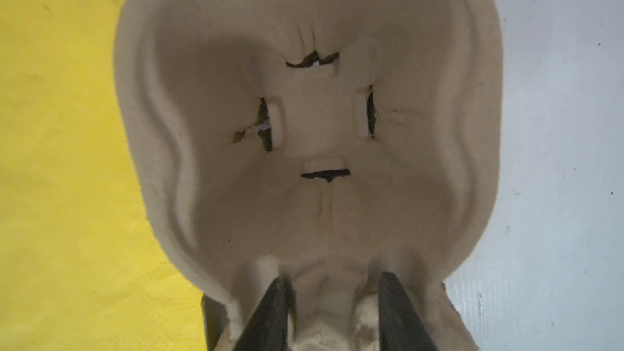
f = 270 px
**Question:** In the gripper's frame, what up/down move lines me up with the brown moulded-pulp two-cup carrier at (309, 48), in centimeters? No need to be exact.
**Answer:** up by 7

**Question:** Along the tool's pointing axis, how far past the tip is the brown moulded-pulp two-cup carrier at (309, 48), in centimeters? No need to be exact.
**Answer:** 6

